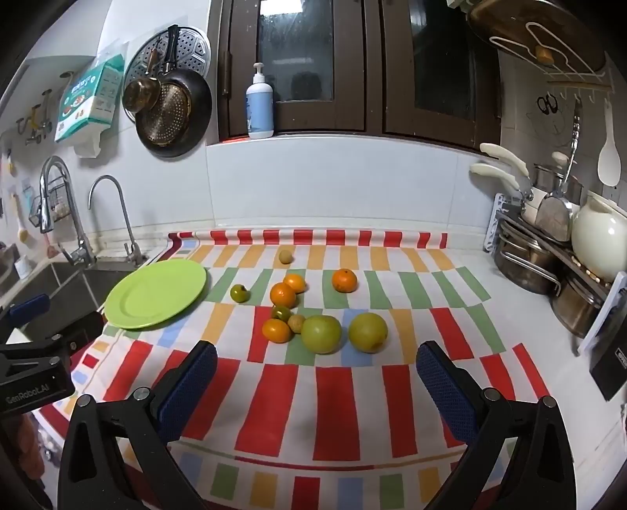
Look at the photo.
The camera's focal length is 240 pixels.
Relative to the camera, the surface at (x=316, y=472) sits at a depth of 16.2 centimetres.
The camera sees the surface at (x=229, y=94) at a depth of 45.7 centimetres.
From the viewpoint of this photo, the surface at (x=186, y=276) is 42.6 centimetres away.
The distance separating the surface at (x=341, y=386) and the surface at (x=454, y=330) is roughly 19.5 centimetres.
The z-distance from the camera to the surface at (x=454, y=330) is 31.4 centimetres.
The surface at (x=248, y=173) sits 50.4 centimetres from the camera.
